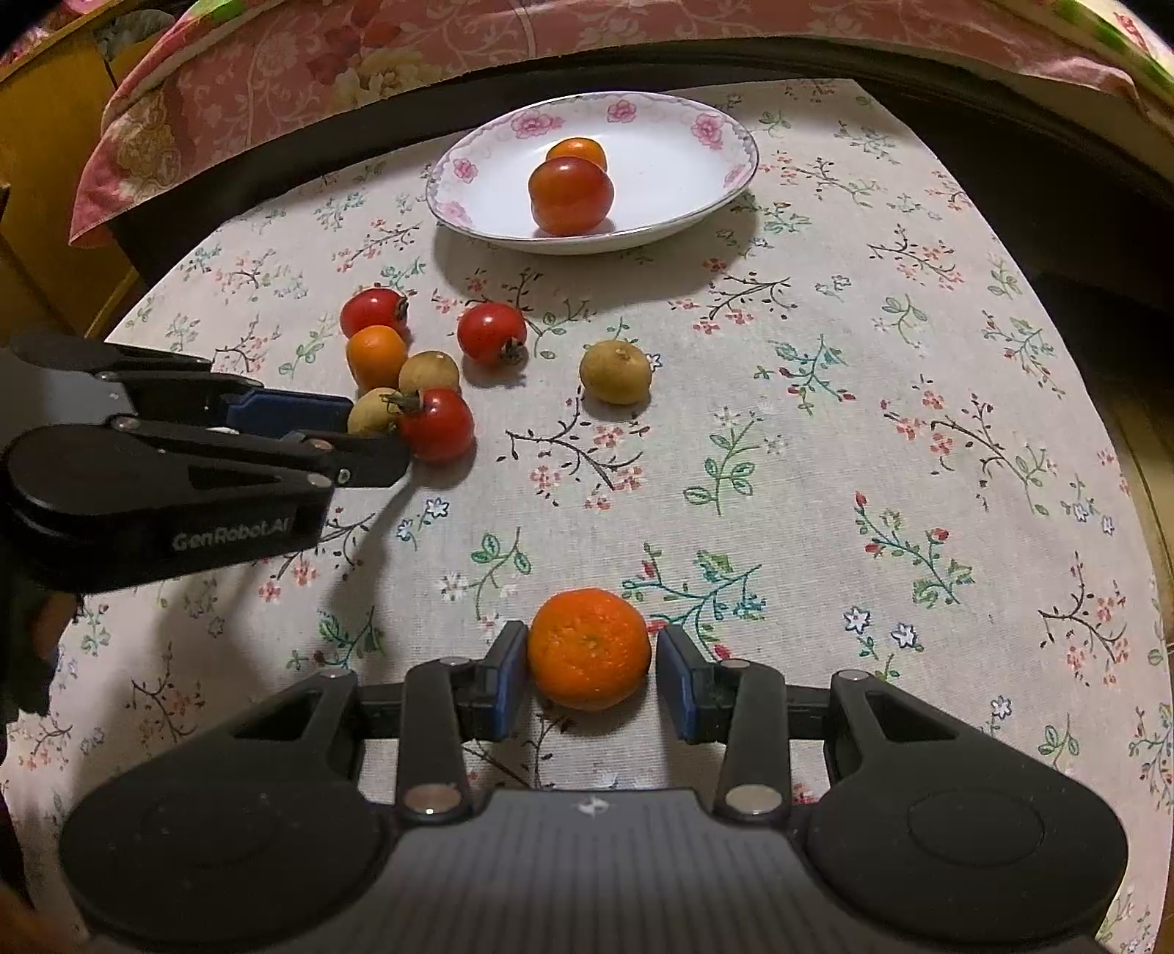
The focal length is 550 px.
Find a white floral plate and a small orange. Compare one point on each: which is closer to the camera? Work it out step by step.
White floral plate: pixel (727, 133), depth ≈ 25.5 cm
Small orange: pixel (589, 650), depth ≈ 12.9 cm
Depths: 12.9 < 25.5
Closer to the camera: small orange
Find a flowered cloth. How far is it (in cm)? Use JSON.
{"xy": [844, 456], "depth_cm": 19.0}
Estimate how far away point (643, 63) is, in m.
0.288
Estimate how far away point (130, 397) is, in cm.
12.2
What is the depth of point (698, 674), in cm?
10.4
